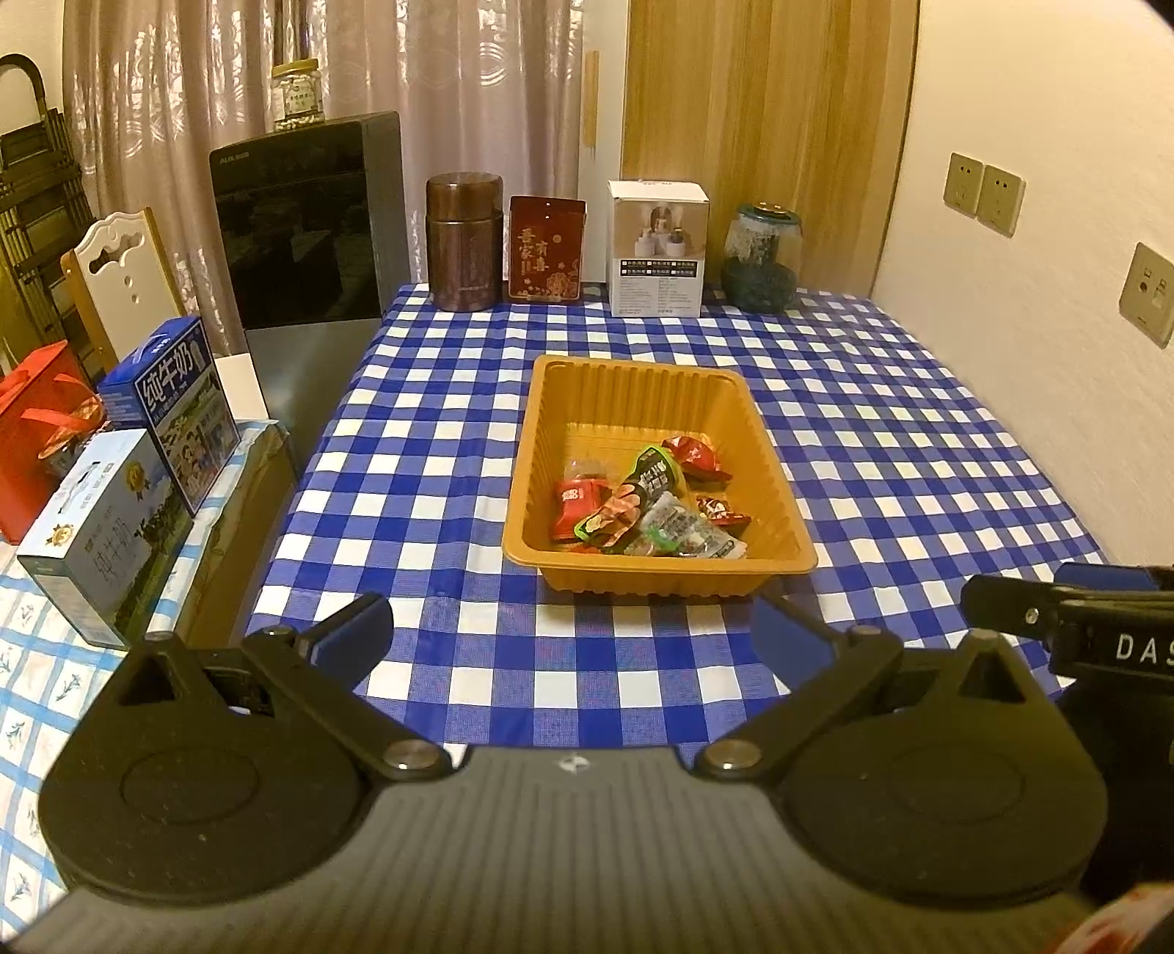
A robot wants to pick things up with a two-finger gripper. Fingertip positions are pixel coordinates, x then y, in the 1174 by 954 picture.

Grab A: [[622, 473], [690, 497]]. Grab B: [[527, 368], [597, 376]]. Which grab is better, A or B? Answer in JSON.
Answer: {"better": "A", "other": "finger_hits_object"}

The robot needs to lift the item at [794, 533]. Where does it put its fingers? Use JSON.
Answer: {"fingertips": [[612, 486], [689, 489]]}

